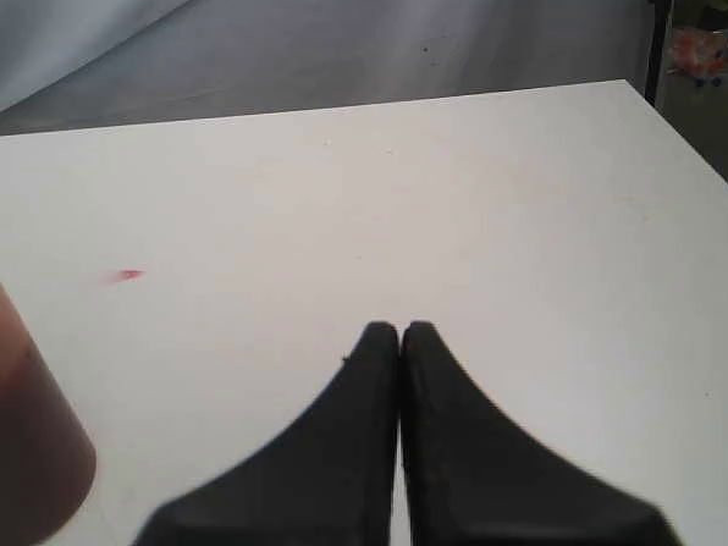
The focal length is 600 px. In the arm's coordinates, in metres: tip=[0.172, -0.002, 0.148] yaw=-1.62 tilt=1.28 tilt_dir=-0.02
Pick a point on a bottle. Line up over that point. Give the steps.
Bottle: pixel (38, 448)
Where the gripper would land: below the image
Gap right in the image ~ -0.174 m
Gap up in the image ~ 0.089 m
Image right, in the arm's axes = (cos(yaw), sin(yaw)) = (cos(-1.62), sin(-1.62)) = (-0.049, -0.999)
Image up, in the arm's axes = (-sin(yaw), cos(yaw)) = (0.999, -0.049)
Move = gap right * image right + gap up * image up = -0.174 * (-0.049, -0.999) + 0.089 * (0.999, -0.049) = (0.097, 0.169) m
Goal = tip + move = (0.172, -0.002) + (0.097, 0.169) = (0.269, 0.167) m
Distance to move = sqrt(0.097**2 + 0.169**2) = 0.195 m
Lined up already (within 0.02 m)? 0.195 >= 0.02, so no
